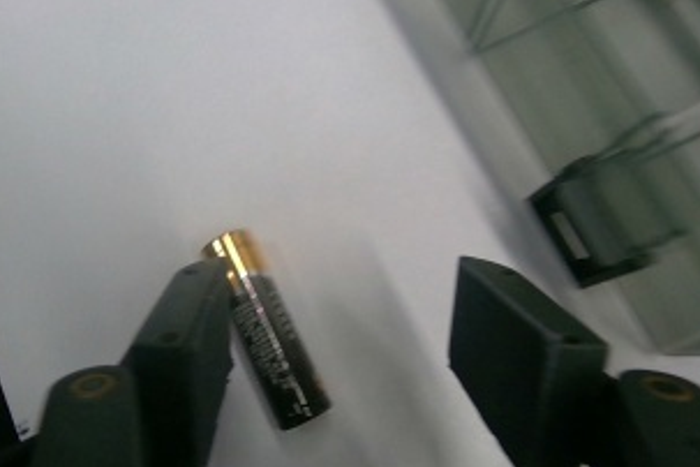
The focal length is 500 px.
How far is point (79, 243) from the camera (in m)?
0.14
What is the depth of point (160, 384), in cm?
7.1
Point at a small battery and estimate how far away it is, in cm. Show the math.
Position in the image: (296, 398)
Edge pixels: (222, 237), (306, 420)
Span in pixels = sqrt((306 - 222)**2 + (420 - 237)**2) = 201 px
Real span ~ 4.8 cm
Distance from the camera = focal length * real span / span in pixels = 500 * 4.8 / 201 = 11.9 cm
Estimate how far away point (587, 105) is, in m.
0.10
